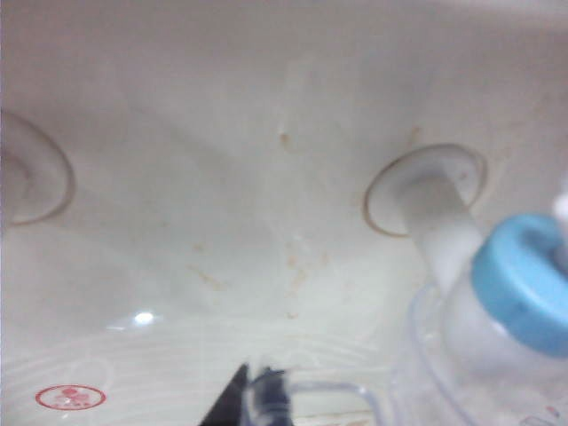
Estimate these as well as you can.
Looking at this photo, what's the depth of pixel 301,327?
15.1 centimeters

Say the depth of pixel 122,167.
8.9 centimeters

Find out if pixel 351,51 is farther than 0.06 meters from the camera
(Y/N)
Y

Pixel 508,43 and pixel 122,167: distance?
8.6 centimeters

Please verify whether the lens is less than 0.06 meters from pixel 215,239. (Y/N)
N

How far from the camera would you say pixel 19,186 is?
8.6 centimeters

